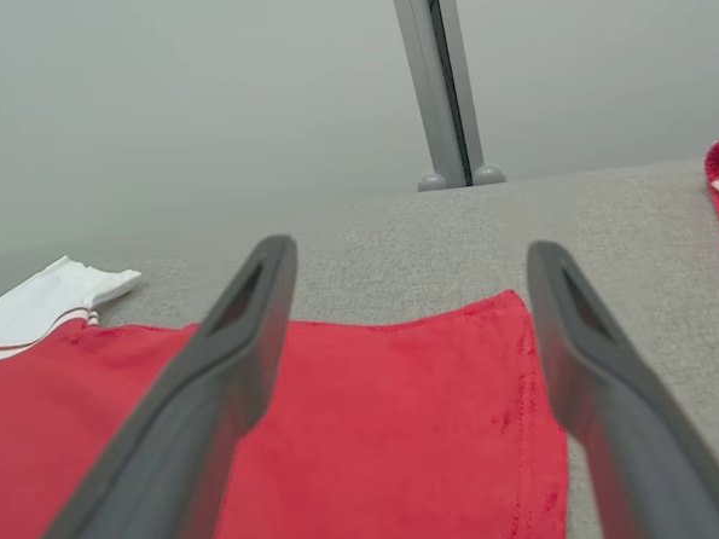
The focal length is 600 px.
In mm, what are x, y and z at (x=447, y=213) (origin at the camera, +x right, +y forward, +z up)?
(61, 405, 39)

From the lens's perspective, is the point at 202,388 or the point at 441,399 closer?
the point at 202,388

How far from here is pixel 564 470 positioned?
0.684 feet

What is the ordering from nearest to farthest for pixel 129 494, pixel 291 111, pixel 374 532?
pixel 129 494, pixel 374 532, pixel 291 111

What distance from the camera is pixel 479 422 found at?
234 mm

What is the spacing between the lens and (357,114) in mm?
729

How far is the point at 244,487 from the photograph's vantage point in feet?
0.784

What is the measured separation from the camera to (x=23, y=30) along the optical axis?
778 millimetres

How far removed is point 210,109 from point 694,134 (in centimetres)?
59.8

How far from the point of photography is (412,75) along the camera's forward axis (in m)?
0.685

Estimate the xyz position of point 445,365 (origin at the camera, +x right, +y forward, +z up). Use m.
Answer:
(0.038, 0.261, -0.042)

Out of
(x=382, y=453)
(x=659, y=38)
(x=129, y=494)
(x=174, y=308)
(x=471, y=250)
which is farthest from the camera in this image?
(x=659, y=38)

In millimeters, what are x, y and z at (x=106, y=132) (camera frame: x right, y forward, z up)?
(-349, 839, 191)

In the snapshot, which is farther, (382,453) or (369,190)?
(369,190)

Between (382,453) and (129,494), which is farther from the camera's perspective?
(382,453)

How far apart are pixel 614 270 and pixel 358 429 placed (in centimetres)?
15.4

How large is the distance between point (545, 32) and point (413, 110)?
17.9 centimetres

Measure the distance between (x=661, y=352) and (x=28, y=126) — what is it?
896mm

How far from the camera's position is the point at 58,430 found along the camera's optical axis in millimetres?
302

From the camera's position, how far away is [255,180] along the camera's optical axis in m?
0.823

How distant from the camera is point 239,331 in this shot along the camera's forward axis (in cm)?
8.7

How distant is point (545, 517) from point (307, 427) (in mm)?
103

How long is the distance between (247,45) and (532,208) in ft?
1.563
